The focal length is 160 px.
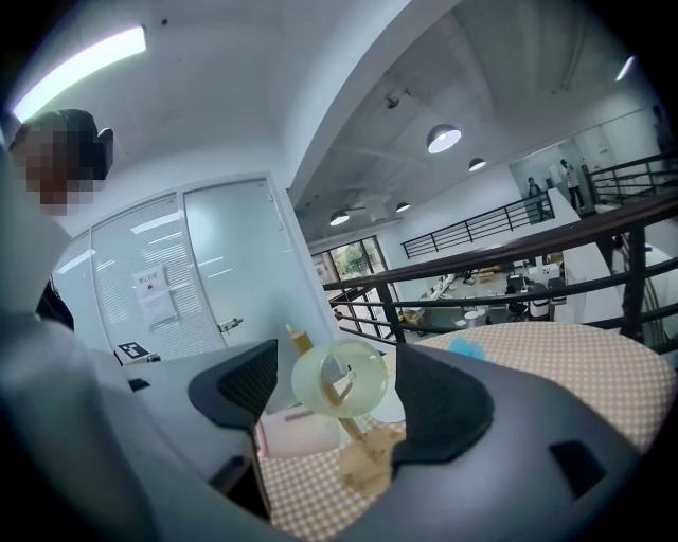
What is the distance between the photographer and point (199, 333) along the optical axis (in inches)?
41.37

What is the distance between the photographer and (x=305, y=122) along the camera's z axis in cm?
108.8

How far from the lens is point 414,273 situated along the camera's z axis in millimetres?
852

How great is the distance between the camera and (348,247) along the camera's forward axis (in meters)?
6.56

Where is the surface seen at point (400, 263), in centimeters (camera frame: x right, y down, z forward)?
(289.9, -15.9, 689.7)

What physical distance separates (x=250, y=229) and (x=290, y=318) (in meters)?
0.95

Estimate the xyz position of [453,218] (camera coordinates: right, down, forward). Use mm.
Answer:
(4467, -1826, 5166)

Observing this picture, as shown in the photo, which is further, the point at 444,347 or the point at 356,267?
the point at 356,267

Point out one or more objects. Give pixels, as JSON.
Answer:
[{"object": "green cup", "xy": [340, 380]}]

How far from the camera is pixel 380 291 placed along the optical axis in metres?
1.13

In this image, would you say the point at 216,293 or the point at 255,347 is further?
the point at 216,293

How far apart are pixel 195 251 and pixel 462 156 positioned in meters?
6.77

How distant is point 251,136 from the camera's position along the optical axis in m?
1.52

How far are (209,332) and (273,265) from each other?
2.779 feet

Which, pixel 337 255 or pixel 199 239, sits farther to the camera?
pixel 337 255

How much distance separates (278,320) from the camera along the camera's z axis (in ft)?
4.68

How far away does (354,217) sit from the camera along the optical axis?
557.1 centimetres

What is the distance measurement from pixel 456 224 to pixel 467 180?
5.546 ft
